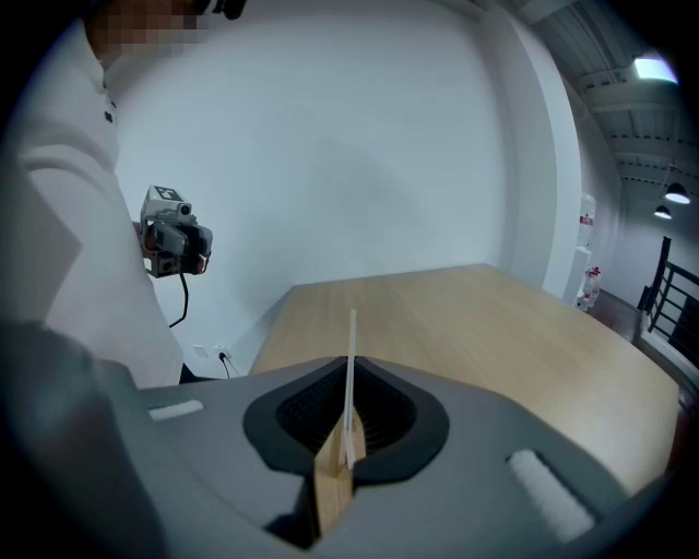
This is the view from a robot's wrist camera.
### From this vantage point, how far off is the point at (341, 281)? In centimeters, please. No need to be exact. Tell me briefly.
71 centimetres.

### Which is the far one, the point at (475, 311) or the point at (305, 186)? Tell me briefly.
The point at (305, 186) is the more distant one.

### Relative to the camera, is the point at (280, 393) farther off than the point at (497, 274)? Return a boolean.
False

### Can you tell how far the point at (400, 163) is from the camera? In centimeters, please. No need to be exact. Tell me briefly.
Looks like 56 centimetres.

